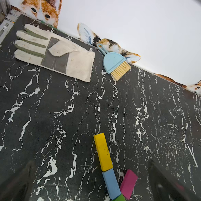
### i wonder if the magenta block at pixel (128, 184) is wider than 3 in
[a] Yes [b] No
b

### Depth reading at the magenta block at pixel (128, 184)?
[a] 12 in [b] 7 in
a

